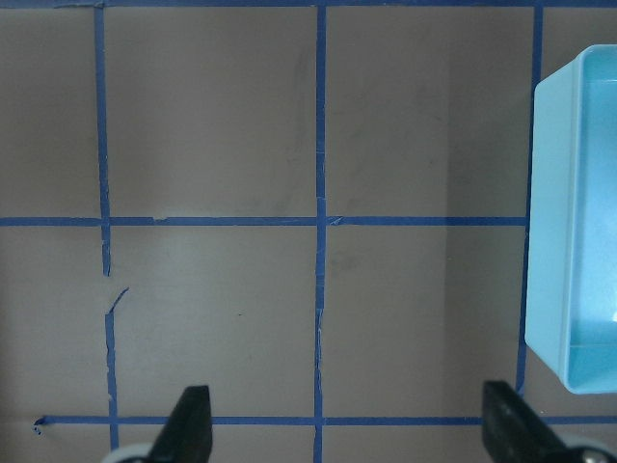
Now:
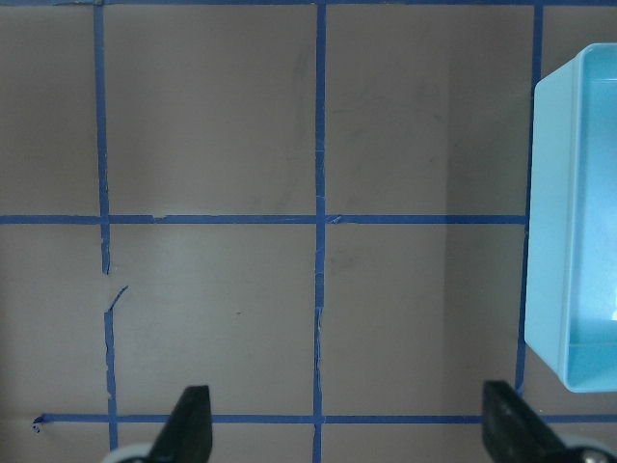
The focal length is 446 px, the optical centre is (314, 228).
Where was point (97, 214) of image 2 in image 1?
[98, 216]
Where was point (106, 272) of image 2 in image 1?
[107, 274]
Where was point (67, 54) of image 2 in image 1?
[68, 56]
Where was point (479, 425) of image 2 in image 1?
[480, 426]
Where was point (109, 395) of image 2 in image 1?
[110, 397]
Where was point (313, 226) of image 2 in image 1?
[314, 227]
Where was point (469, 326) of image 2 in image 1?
[470, 327]
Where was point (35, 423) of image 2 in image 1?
[36, 425]
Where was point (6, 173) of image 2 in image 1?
[7, 175]
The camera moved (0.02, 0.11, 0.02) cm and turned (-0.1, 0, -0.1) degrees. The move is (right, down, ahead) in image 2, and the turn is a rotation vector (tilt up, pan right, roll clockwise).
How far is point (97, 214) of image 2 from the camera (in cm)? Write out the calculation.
In image 1: (98, 216)
Lens distortion: small
Without the rotation = (98, 216) rotated by (0.1, 0, 0.1) degrees = (98, 215)
Disparity in x = 98 − 97 = 1 px, too small to triangulate
Depth by eye ≈ 50.7 cm
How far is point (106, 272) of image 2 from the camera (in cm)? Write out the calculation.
In image 1: (107, 274)
Lens distortion: small
Without the rotation = (107, 274) rotated by (0.1, 0, 0.1) degrees = (107, 273)
Disparity in x = 107 − 106 = 1 px, too small to triangulate
Depth by eye ≈ 51.4 cm
